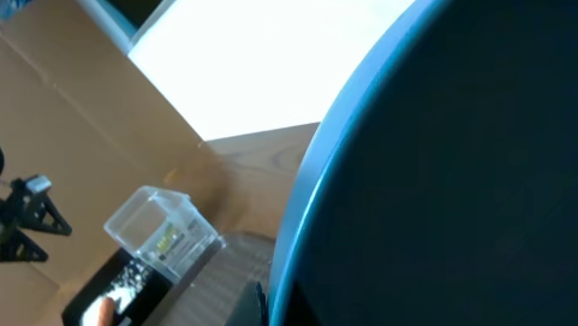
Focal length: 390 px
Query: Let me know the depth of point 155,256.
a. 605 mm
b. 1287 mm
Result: a. 605 mm
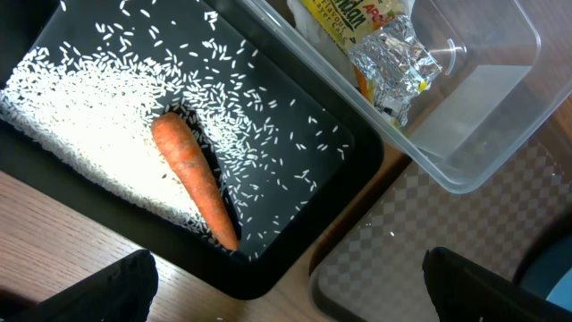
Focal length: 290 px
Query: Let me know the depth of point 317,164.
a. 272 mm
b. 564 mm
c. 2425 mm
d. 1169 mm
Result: a. 272 mm
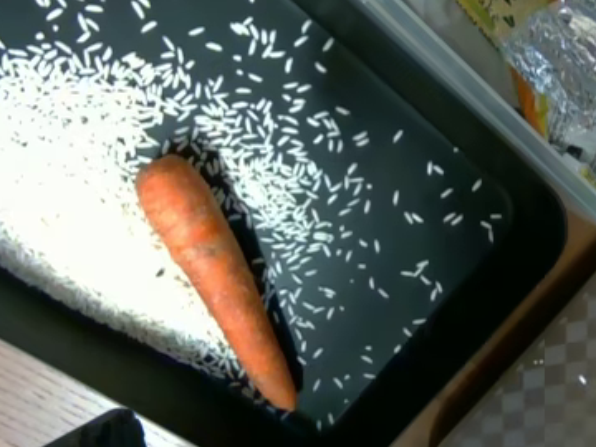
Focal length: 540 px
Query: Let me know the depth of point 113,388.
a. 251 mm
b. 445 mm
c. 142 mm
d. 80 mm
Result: a. 251 mm
